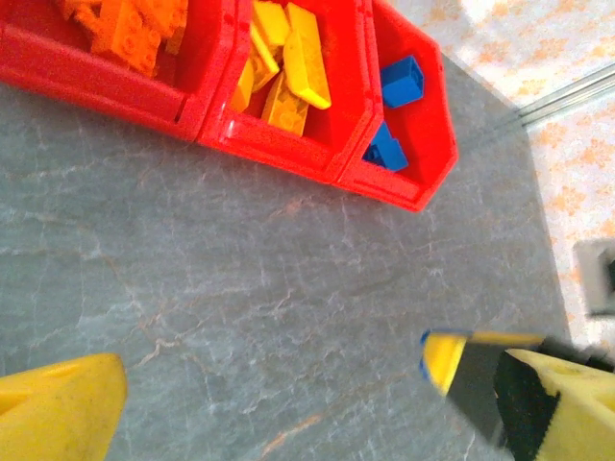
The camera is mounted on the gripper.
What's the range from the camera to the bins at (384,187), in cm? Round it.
About 35cm from the camera.
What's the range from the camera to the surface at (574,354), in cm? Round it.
About 19cm from the camera.
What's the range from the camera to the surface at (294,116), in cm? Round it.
About 32cm from the camera.
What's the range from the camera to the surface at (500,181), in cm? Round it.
About 61cm from the camera.
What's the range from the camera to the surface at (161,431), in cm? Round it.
About 22cm from the camera.
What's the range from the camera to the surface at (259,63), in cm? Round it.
About 31cm from the camera.
